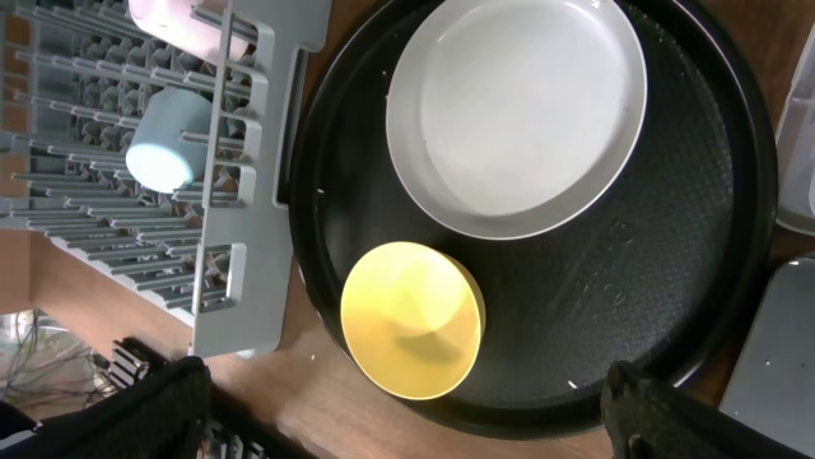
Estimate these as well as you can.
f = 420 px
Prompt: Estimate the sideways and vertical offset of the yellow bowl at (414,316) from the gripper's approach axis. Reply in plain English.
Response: The gripper should go 0.008 metres right and 0.148 metres down.

